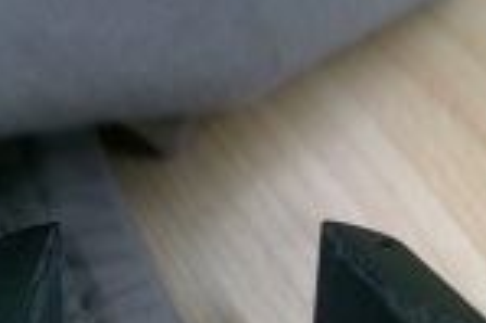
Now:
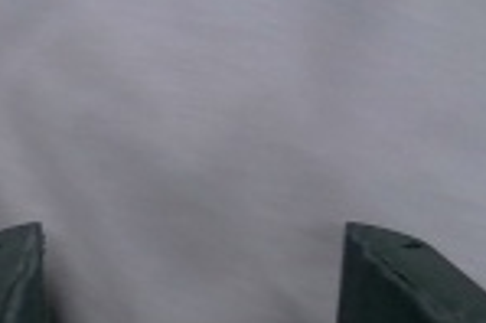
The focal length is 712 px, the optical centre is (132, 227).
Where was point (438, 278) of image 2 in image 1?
on the gripper
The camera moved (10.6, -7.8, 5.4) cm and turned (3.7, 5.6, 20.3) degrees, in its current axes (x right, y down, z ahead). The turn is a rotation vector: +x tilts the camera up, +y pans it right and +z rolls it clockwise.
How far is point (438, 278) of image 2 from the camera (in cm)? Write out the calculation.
In image 1: it moves with the camera, so can't triangulate
Depth ~ 8.3 cm
